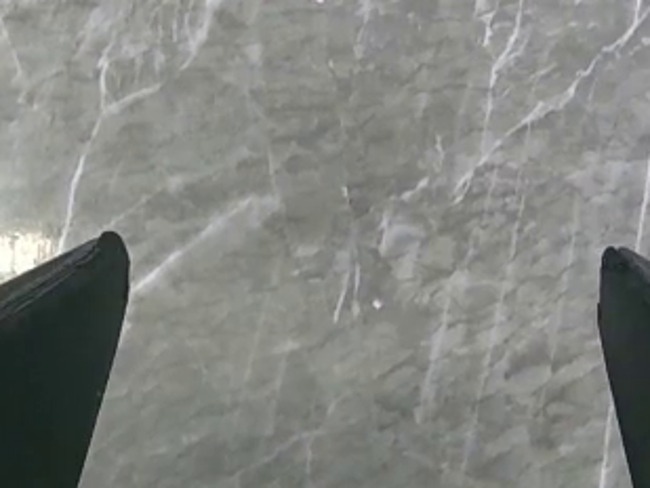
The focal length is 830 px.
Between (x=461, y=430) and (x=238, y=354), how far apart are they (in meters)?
0.116

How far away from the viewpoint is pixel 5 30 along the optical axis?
1.219ft

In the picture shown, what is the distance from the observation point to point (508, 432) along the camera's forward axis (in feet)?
1.363

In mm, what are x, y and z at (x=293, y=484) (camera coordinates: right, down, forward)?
(-14, 108, 385)

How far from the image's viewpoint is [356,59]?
0.415 metres

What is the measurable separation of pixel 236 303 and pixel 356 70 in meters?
0.131

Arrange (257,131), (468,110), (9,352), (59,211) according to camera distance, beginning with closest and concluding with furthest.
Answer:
(9,352), (59,211), (257,131), (468,110)

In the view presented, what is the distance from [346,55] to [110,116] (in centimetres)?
11.9

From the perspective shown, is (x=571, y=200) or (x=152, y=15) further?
(x=571, y=200)

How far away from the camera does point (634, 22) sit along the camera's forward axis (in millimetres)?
465

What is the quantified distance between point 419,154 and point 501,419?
0.139m

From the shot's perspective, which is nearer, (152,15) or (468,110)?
(152,15)

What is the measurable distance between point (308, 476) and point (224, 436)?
4.3 cm

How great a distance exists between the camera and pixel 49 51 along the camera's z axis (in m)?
0.375

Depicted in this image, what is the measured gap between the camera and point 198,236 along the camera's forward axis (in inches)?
15.15

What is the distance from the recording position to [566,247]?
436 millimetres

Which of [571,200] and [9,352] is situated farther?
[571,200]

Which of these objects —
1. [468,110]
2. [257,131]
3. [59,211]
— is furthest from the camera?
[468,110]

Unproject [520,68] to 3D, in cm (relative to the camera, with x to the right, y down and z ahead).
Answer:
(10.8, -9.6, 44.0)

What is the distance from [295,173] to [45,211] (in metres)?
0.114

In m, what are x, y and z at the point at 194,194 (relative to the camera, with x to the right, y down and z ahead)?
(-0.060, -0.023, 0.386)

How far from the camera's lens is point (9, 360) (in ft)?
0.364

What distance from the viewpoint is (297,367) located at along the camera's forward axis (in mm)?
391
